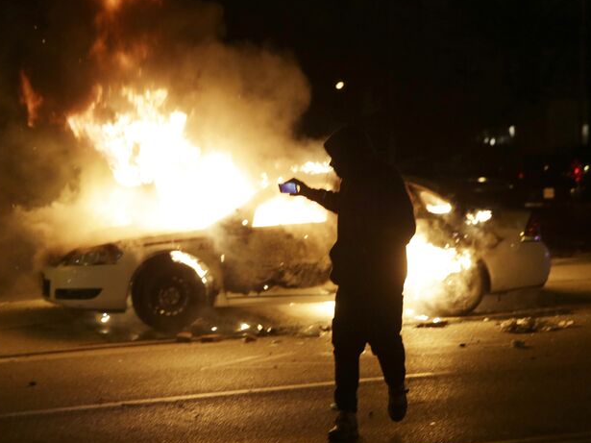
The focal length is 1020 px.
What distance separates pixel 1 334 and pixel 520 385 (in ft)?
17.6

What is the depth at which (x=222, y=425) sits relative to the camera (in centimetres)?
658

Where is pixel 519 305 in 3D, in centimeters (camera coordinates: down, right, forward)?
(91, 243, 1113)

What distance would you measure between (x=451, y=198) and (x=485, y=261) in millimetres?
768

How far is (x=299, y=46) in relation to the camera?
28.4m

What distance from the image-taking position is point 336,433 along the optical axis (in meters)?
6.06

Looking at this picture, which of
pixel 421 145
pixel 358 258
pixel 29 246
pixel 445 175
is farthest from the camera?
pixel 421 145

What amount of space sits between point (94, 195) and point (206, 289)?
783 centimetres

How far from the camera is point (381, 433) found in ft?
20.6

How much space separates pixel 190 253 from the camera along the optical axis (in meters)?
10.2

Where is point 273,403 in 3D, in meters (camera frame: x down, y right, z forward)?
(1.26, -0.15, 7.11)

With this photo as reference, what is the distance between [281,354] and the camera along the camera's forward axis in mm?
8844

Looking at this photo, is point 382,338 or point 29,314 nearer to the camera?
point 382,338

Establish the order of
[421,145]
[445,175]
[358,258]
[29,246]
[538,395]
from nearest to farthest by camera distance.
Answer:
1. [358,258]
2. [538,395]
3. [29,246]
4. [445,175]
5. [421,145]

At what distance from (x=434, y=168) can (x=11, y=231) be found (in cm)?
1960

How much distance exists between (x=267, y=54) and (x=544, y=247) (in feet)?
21.3

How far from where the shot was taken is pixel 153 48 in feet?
49.1

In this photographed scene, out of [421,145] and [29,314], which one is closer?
[29,314]

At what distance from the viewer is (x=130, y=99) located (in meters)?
14.5

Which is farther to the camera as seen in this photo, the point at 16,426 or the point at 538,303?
the point at 538,303

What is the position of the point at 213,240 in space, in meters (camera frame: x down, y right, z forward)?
(0.19, -0.82, 10.32)

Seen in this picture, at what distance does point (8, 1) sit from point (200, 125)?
6376 millimetres

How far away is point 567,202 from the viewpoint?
1904 centimetres
